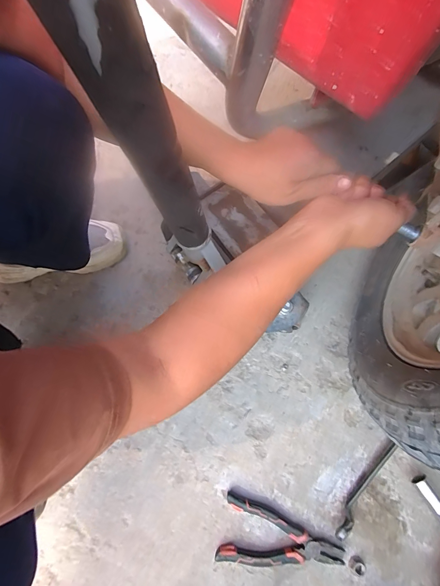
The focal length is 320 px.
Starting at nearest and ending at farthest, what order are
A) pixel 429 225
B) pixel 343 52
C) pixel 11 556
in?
pixel 11 556 → pixel 343 52 → pixel 429 225

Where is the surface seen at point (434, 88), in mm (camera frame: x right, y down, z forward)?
(297, -285, 440)

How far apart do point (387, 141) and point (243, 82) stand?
28.9 cm

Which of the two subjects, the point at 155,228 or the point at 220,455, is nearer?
the point at 220,455

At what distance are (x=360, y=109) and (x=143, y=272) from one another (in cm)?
44.4

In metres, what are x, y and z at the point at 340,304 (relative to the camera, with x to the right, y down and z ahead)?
(0.228, 0.022, 0.601)

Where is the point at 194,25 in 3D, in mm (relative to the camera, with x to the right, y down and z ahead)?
(-23, -241, 284)

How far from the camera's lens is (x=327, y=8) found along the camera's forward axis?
0.854 ft

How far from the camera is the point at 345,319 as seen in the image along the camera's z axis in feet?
1.95

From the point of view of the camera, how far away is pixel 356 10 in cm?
24.2

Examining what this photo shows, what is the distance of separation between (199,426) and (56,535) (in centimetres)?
27.4

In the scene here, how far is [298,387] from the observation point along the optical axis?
559 millimetres

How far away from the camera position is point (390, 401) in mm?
343

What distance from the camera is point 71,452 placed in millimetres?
194

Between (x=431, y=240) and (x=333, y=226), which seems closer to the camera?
(x=333, y=226)

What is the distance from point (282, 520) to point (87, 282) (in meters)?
0.53

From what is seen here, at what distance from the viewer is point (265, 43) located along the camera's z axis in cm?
23.9

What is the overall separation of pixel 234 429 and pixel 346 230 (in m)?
0.39

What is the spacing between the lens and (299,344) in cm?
58.1

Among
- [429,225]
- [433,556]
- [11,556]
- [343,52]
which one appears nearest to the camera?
[11,556]

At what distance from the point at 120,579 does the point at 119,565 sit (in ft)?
0.06

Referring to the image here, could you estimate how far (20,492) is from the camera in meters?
0.17

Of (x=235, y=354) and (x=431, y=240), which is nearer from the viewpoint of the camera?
(x=235, y=354)
